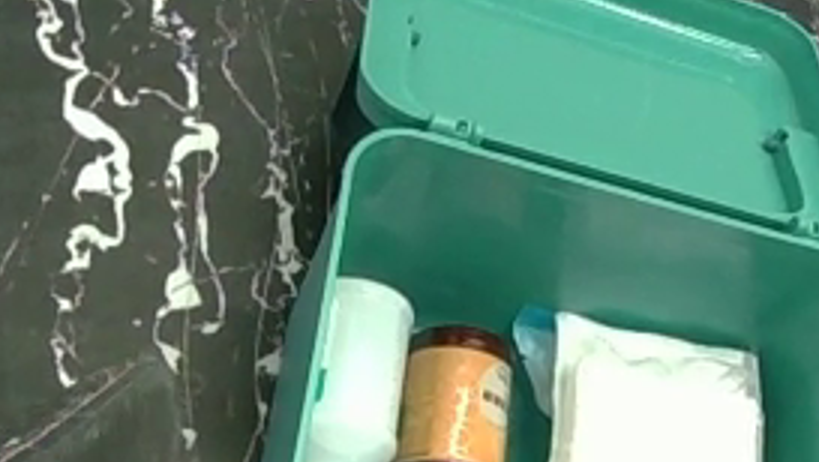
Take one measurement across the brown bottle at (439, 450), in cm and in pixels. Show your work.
True span ≈ 4.1 cm
Endpoints: (399, 444), (506, 461)
Span in the image = √((506 - 399)² + (461 - 444)²) = 108 px
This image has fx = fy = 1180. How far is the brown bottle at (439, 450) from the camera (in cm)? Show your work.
Distance = focal length · true span / span in the image = 1180 · 4.1 / 108 = 44.8 cm
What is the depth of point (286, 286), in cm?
49.8
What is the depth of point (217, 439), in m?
0.455
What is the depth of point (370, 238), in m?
0.453
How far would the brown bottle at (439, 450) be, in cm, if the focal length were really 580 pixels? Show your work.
Distance = focal length · true span / span in the image = 580 · 4.1 / 108 = 22.0 cm
